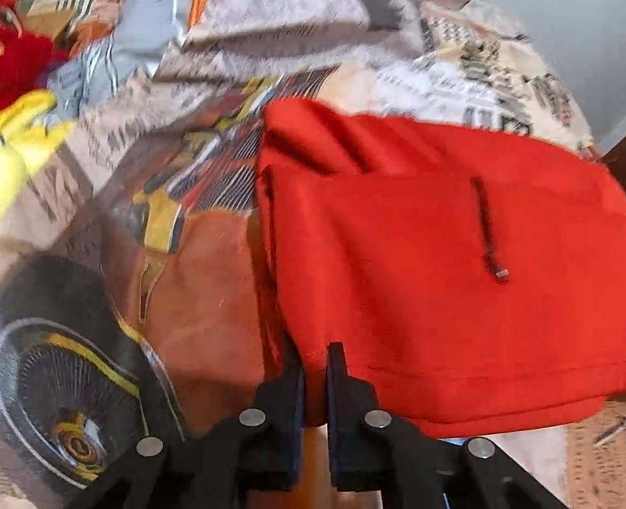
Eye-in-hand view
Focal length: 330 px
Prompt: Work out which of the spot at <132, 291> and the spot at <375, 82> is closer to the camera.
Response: spot at <132, 291>

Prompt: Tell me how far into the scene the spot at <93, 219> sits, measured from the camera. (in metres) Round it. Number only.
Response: 0.16

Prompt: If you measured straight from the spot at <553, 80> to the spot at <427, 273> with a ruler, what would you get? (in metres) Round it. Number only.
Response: 0.51

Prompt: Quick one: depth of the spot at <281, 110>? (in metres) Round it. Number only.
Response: 0.21

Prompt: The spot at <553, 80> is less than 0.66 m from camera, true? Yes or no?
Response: Yes

